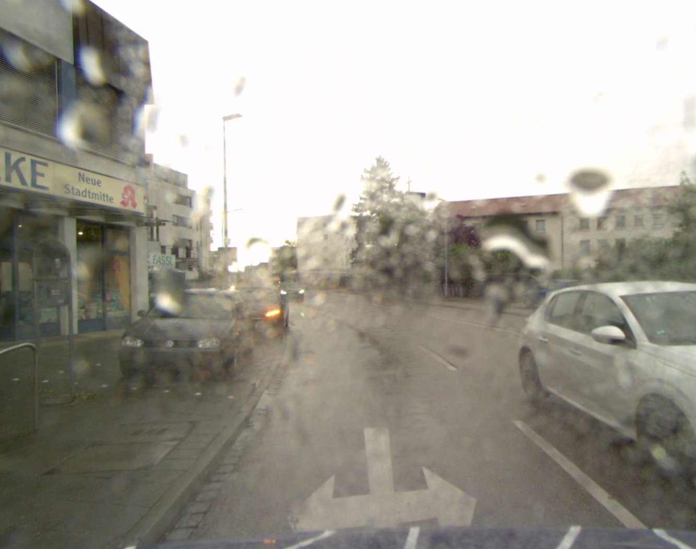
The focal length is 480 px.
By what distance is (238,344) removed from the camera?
8791 mm

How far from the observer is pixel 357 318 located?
67.3 ft

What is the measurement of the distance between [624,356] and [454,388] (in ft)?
12.0

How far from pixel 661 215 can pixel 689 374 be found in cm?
5456

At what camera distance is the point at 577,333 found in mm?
4477

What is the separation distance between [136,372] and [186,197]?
62.6 meters

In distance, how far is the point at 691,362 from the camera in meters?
3.26

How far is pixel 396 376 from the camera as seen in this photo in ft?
27.1

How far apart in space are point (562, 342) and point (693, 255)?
3350 cm

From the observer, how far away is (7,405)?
22.6ft

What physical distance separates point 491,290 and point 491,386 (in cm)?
2961

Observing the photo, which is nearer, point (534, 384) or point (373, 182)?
point (534, 384)

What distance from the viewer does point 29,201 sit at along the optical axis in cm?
1169

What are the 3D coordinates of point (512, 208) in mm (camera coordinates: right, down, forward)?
(20307, -7980, 55644)

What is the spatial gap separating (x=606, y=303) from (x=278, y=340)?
10737 mm

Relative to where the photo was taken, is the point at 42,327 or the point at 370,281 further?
the point at 370,281

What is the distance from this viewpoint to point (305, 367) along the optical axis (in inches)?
378

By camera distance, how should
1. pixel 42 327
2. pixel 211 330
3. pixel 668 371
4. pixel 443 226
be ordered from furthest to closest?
pixel 443 226 → pixel 42 327 → pixel 211 330 → pixel 668 371

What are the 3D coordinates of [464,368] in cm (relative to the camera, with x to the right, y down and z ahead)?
(219, 174, 847)

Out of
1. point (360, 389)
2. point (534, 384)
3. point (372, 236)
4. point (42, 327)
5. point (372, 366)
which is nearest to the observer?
point (534, 384)

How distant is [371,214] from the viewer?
60529 mm

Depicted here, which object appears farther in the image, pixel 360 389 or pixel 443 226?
pixel 443 226

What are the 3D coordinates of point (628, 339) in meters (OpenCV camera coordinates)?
(2.39, 0.55, 3.71)
